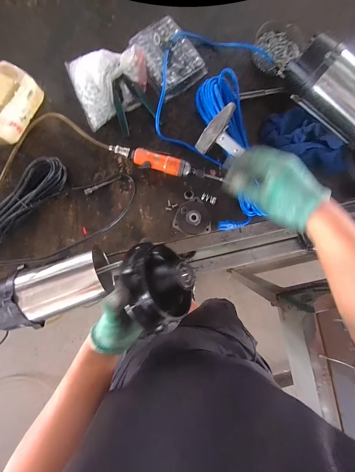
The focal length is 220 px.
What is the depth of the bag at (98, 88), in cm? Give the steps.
Opposite edges: (76, 95), (146, 67)
True size ≈ 18.9 cm
Apparent size = sqrt((146 - 76)^2 + (95 - 67)^2) = 75 px
Distance = focal length * true size / apparent size = 220 * 18.9 / 75 = 55.4 cm
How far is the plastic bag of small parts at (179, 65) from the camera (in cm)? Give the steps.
Opposite edges: (147, 26), (188, 89)
True size ≈ 19.3 cm
Apparent size = sqrt((188 - 147)^2 + (89 - 26)^2) = 75 px
Distance = focal length * true size / apparent size = 220 * 19.3 / 75 = 56.6 cm
